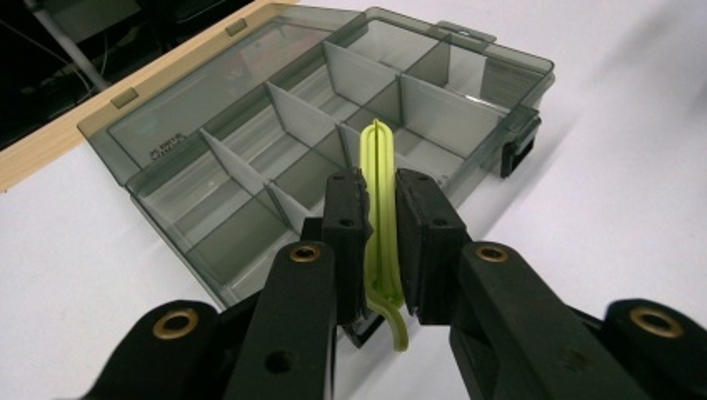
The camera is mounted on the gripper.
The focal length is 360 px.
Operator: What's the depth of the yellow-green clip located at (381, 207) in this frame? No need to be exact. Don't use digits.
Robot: ten centimetres
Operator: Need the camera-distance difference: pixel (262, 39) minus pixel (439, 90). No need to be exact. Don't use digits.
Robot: thirteen centimetres
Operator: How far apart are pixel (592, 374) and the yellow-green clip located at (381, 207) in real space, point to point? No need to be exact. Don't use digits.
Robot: six centimetres
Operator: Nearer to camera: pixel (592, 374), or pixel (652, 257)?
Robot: pixel (592, 374)
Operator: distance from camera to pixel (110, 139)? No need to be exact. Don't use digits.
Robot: twenty-seven centimetres
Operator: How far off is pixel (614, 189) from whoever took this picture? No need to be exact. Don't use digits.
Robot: nineteen centimetres
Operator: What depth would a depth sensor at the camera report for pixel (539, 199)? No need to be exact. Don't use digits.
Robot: nineteen centimetres
